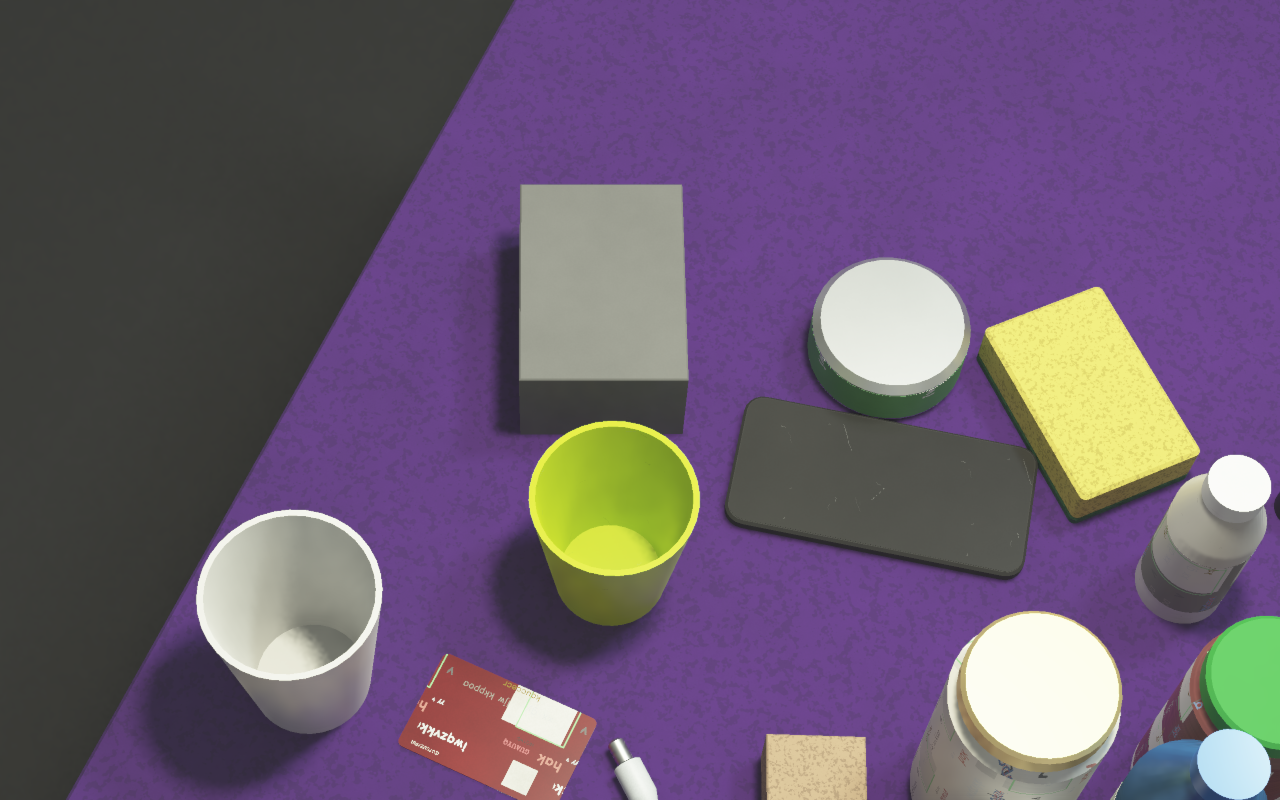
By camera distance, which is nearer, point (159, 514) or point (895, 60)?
point (895, 60)

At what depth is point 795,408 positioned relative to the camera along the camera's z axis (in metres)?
1.233

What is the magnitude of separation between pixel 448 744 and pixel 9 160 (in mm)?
1381

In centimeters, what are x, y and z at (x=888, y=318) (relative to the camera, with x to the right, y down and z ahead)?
(13.3, -4.4, 122.9)

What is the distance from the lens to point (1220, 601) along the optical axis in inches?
46.56

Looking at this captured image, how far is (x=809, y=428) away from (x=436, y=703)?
247 mm

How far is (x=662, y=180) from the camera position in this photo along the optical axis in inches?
51.46

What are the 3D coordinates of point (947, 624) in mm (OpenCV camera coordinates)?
(158, 116, 1187)

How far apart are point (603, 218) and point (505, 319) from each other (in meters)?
0.086

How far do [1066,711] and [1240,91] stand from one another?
1.619 ft

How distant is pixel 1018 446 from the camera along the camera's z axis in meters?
1.228

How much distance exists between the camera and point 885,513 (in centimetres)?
120.6

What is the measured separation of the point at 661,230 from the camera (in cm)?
121.8

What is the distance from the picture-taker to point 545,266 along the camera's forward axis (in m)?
1.205

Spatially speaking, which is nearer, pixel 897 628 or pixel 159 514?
pixel 897 628

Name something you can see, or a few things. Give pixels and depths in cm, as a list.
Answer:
- jar [1021, 714]: 100.8 cm
- card [497, 731]: 115.1 cm

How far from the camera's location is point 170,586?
213.4 centimetres

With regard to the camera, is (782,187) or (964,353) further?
(782,187)
